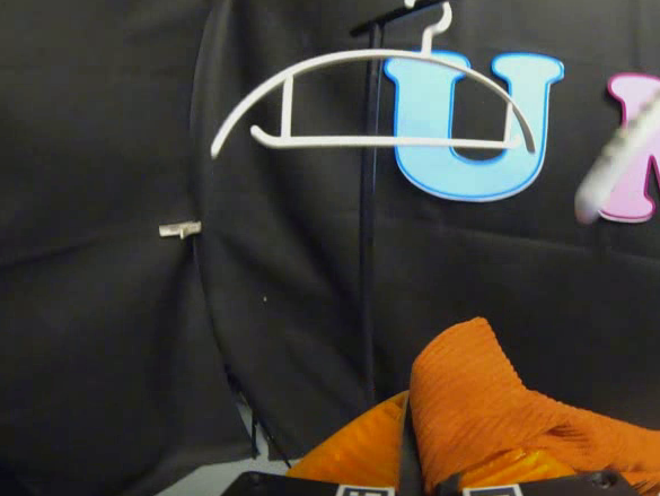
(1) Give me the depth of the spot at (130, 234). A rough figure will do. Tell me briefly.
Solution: The depth is 76 centimetres.
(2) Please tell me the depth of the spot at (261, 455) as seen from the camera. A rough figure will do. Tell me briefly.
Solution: 112 centimetres.
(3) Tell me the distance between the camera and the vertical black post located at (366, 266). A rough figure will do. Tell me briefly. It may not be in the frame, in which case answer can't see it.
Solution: Somewhere near 48 centimetres.
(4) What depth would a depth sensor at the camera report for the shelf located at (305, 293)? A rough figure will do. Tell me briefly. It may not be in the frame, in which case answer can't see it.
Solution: can't see it
